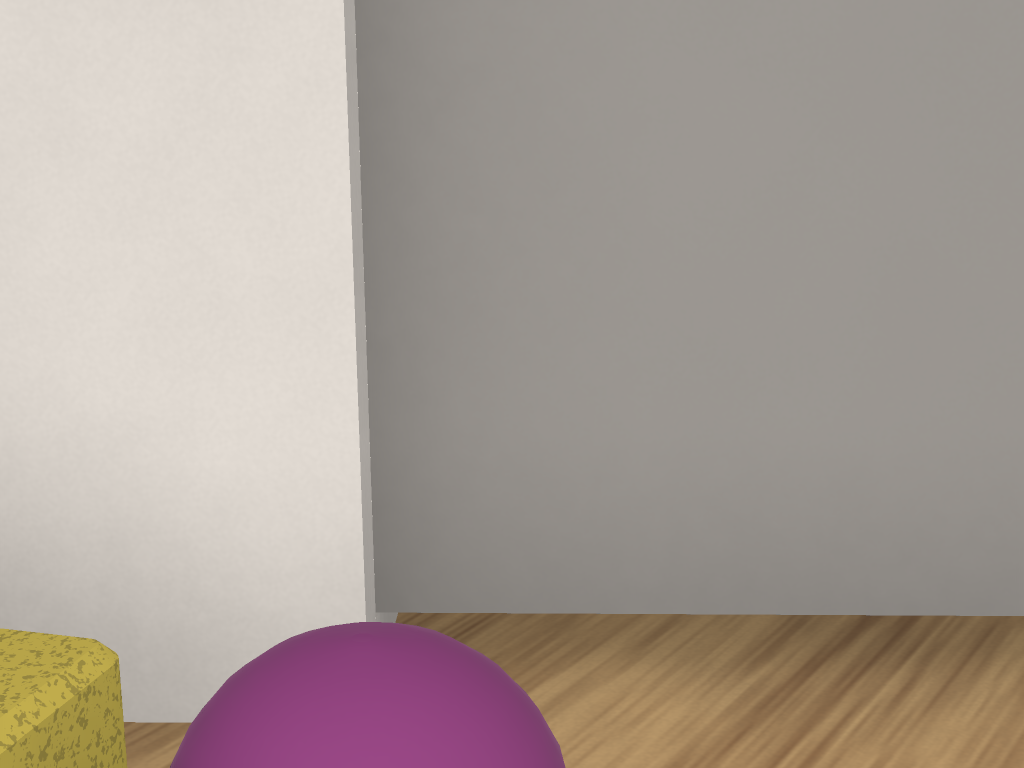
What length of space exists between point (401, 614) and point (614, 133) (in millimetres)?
89

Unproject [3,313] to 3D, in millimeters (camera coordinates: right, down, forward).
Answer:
(-67, -9, 201)

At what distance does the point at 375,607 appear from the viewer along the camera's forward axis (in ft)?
0.74

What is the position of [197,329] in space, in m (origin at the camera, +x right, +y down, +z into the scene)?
(-0.041, -0.007, 0.200)

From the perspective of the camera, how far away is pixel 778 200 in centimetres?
21.0

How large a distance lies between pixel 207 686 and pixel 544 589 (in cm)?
5.0

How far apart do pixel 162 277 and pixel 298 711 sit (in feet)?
0.27

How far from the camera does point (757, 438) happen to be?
21.8 cm

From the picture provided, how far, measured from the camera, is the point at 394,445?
0.22 metres

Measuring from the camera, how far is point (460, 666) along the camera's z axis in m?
0.14

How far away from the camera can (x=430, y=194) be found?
8.32 inches

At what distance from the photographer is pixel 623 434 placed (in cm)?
21.9

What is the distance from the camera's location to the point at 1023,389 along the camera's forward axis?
8.45 inches

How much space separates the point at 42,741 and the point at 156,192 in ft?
0.24

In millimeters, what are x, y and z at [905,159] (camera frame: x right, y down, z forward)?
(53, -30, 208)

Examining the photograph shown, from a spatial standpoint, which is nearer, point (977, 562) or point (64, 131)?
point (64, 131)

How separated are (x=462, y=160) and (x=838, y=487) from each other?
2.78 inches

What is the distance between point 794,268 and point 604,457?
38 mm

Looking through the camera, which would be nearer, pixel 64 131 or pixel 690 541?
pixel 64 131

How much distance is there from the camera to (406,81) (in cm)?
20.8
